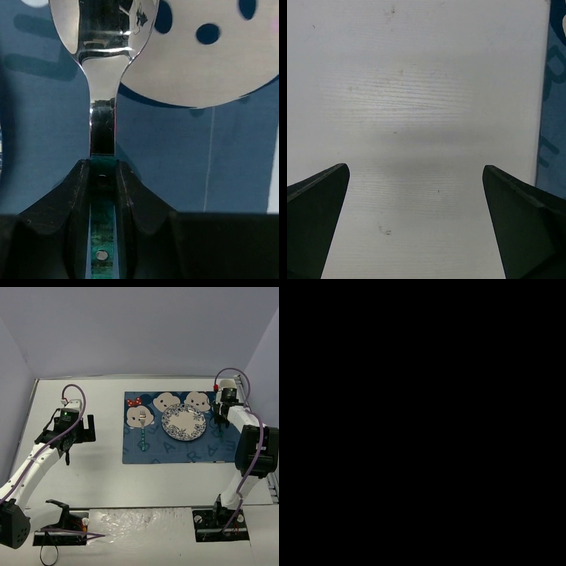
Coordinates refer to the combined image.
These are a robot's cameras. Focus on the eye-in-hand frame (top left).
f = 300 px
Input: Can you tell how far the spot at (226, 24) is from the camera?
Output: Somewhere near 191mm.
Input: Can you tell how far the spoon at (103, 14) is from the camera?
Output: Somewhere near 114mm.
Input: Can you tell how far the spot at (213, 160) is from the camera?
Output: Somewhere near 219mm.
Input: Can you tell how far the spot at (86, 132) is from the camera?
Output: Somewhere near 187mm.
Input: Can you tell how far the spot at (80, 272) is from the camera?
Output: Somewhere near 92mm.
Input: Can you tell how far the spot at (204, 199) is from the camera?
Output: Somewhere near 227mm.
